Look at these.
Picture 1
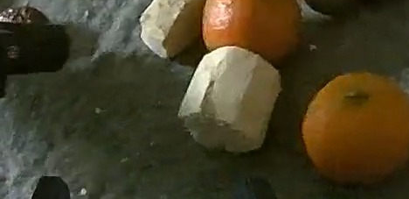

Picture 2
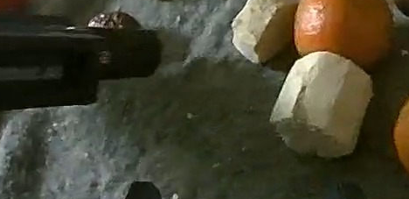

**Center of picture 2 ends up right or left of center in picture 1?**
Left.

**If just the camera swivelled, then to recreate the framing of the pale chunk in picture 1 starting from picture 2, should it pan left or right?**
Right.

